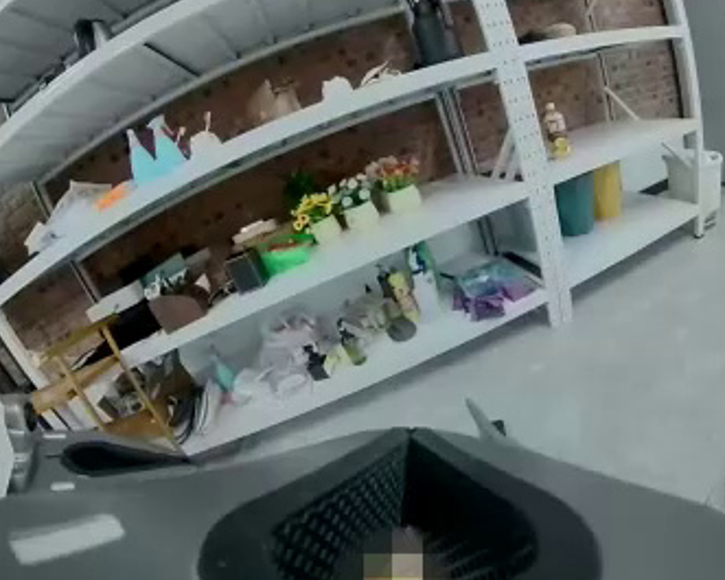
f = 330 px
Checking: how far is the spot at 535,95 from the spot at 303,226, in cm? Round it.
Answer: 137 centimetres
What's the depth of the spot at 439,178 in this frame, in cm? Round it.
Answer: 153 centimetres
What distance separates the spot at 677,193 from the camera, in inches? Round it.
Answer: 47 inches
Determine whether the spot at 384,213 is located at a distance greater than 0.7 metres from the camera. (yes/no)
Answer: yes
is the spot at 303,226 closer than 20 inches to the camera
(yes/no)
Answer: no
